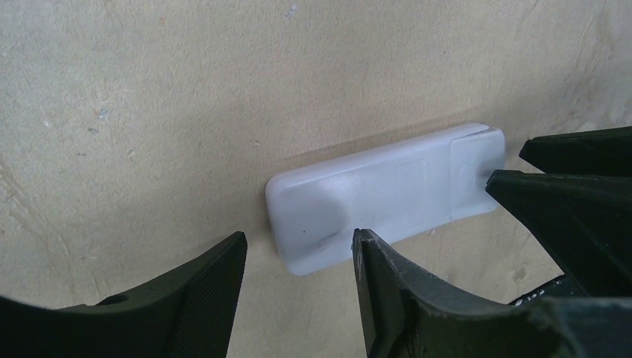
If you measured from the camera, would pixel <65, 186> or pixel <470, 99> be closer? pixel <65, 186>
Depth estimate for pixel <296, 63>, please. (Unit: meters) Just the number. 0.149
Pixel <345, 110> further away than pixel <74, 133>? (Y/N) Y
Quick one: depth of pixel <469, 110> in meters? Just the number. 0.189
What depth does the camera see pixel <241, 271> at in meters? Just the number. 0.134
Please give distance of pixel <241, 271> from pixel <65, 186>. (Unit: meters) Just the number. 0.081
